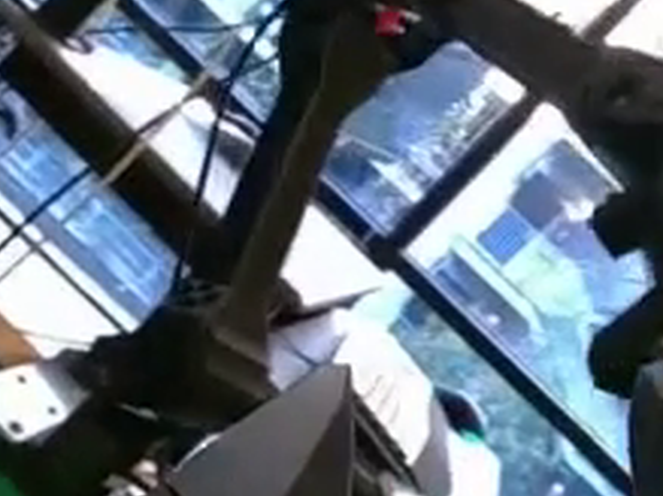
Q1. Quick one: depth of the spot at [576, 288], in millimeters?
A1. Approx. 3202mm

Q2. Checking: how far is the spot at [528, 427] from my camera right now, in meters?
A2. Approx. 3.294m

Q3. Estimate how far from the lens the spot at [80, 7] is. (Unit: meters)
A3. Approx. 1.059m

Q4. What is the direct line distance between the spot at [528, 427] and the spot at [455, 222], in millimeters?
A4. Approx. 746mm

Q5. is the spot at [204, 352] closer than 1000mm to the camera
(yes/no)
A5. Yes

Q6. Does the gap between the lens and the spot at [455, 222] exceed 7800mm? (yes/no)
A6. No

